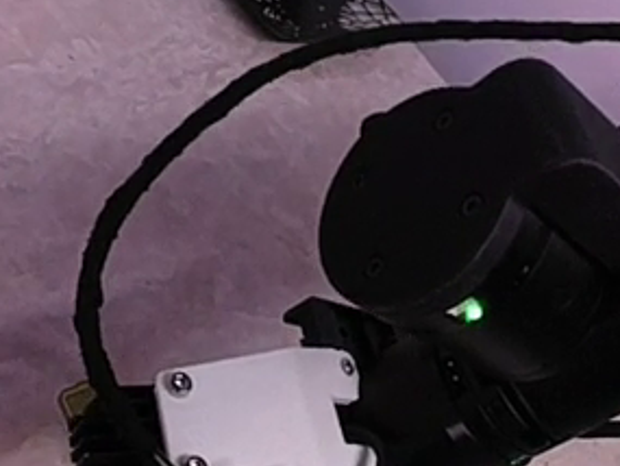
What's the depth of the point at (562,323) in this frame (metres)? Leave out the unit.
0.183

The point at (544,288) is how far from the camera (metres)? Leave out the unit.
0.172

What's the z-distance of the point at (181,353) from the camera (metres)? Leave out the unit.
0.406

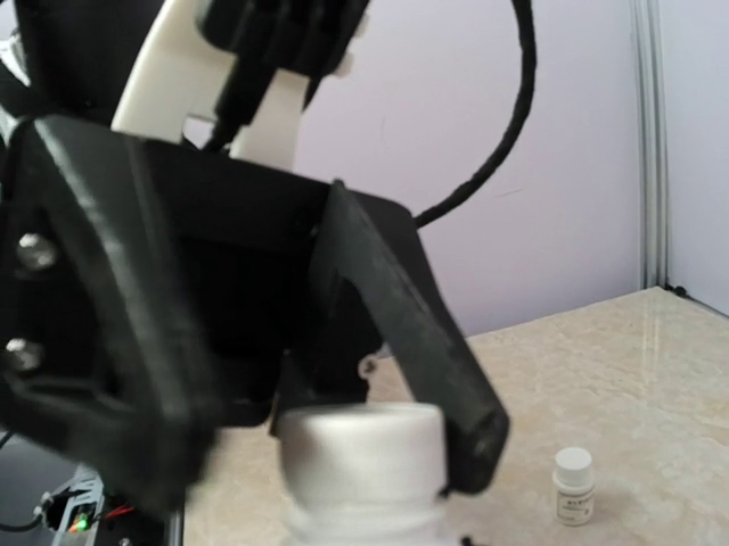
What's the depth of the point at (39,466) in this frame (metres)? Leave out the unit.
0.622

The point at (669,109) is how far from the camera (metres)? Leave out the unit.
0.776

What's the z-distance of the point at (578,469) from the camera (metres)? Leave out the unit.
0.417

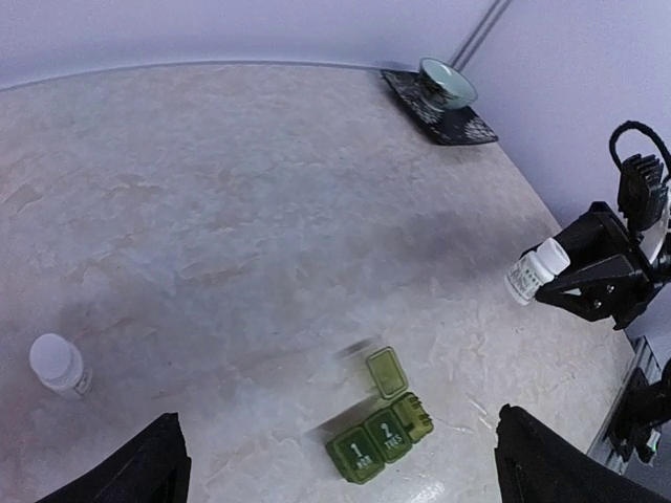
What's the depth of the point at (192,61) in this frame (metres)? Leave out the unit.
0.477

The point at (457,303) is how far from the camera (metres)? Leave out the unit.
0.397

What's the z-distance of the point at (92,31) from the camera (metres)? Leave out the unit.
0.347

